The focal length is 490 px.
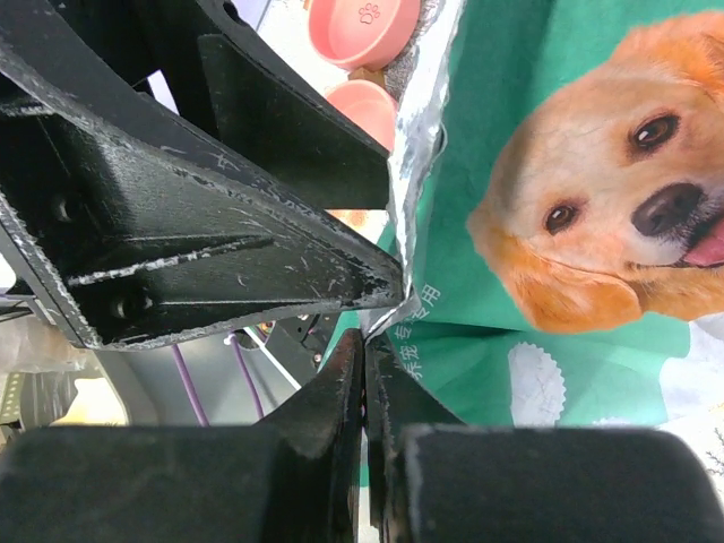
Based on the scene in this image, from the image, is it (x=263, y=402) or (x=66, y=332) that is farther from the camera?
(x=263, y=402)

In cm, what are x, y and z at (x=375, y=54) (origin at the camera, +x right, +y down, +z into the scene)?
(1.3, -22.2, 50.3)

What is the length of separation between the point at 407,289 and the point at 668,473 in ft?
0.310

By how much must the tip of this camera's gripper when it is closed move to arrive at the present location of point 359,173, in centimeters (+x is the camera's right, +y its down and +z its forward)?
(-0.2, -5.2, 1.1)

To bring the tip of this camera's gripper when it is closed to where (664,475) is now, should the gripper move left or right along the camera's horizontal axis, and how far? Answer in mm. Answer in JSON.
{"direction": "right", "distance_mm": 18}

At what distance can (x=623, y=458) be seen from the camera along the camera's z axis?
31mm

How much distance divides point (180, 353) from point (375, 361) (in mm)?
674

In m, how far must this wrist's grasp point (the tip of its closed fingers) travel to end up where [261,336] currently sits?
0.497

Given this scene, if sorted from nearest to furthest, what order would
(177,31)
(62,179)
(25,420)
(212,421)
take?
(62,179)
(177,31)
(212,421)
(25,420)

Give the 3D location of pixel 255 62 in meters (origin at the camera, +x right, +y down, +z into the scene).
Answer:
(-0.031, -0.061, 0.145)

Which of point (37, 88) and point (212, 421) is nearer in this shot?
point (37, 88)

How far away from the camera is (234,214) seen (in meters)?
0.115

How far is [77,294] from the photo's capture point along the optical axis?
11.9 centimetres

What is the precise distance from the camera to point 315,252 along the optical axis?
119 mm

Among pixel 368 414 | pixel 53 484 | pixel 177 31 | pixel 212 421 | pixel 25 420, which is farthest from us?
pixel 25 420

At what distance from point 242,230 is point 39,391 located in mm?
951

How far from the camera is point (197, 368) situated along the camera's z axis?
2.275 ft

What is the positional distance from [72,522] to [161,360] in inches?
31.08

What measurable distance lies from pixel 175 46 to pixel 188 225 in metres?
0.064

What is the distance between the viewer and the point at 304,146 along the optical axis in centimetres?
15.8

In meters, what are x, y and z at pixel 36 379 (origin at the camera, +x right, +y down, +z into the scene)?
(-0.579, 0.192, 0.867)

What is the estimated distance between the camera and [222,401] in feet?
2.147

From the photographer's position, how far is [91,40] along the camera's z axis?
0.422 ft

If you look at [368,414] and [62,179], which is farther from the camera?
[62,179]

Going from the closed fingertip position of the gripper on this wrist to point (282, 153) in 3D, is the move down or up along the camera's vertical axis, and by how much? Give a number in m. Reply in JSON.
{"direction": "up", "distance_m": 0.059}

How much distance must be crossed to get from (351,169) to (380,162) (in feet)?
0.033

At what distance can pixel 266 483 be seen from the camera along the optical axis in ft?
0.102
